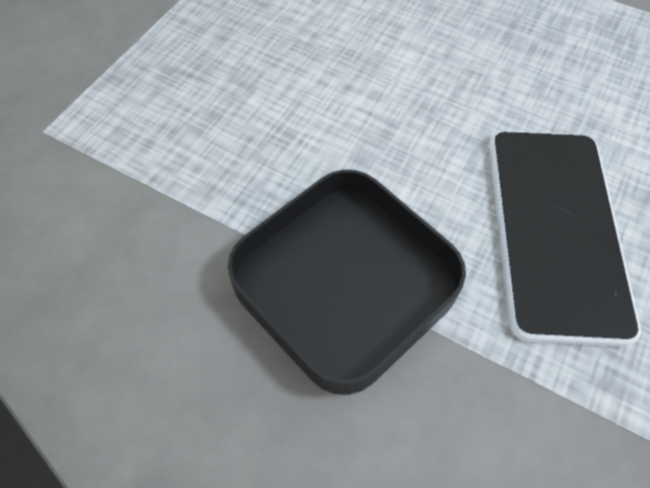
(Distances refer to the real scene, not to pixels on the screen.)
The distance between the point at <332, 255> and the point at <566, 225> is 15.5 cm.
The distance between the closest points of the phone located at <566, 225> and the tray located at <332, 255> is 2.9 cm.
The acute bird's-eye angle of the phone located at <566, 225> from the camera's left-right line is 87°.
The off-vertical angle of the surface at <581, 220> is 90°.
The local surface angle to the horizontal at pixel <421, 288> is 0°.
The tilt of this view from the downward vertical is 29°.
